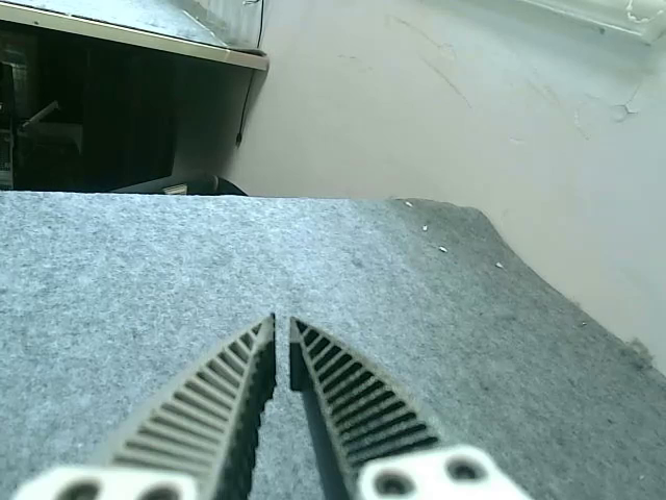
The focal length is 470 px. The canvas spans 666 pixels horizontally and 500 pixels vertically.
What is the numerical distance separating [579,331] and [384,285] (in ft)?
0.552

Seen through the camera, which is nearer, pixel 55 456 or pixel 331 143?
pixel 55 456

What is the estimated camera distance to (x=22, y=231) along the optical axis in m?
0.304

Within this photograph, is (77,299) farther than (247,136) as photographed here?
No

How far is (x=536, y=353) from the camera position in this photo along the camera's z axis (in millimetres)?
349

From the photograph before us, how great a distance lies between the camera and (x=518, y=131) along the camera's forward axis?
590mm

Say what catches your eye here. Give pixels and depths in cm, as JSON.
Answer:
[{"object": "pale scuffed wall", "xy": [417, 104], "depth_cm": 70.8}]

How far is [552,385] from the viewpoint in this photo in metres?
0.327

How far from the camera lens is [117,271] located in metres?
0.300

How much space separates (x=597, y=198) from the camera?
521 mm

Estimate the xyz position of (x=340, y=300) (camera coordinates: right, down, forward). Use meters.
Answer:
(0.006, 0.032, 0.335)

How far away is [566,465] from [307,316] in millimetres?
179

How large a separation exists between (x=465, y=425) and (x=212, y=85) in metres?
1.052

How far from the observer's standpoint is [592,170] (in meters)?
0.526

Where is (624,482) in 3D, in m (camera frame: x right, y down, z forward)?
(0.174, 0.135, 0.278)

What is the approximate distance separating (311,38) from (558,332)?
74.0 cm

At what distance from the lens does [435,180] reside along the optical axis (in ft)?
2.247

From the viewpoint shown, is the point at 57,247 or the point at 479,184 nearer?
the point at 57,247
